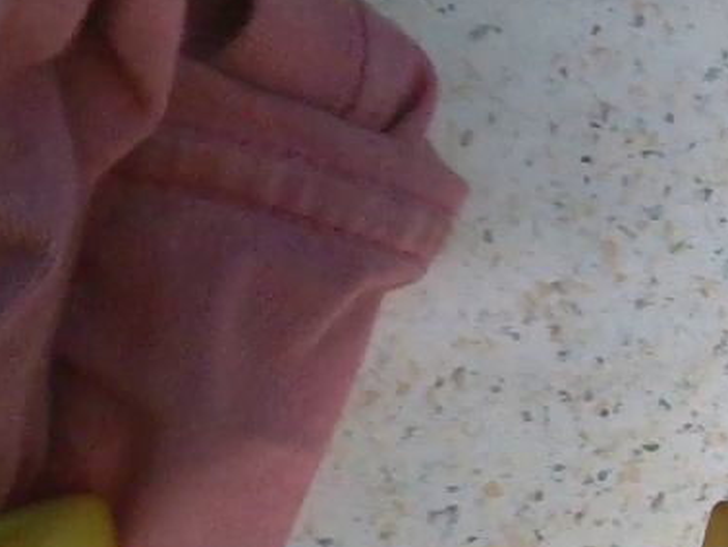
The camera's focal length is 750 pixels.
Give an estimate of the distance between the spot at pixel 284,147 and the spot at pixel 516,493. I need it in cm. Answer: 7.8 cm
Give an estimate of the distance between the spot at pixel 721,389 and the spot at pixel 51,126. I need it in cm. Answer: 13.4 cm
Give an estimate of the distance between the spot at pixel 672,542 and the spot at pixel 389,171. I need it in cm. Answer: 10.1 cm
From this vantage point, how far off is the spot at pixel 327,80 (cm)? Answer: 10.4 cm
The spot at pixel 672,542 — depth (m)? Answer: 0.151 m
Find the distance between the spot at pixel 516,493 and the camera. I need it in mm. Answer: 137 mm
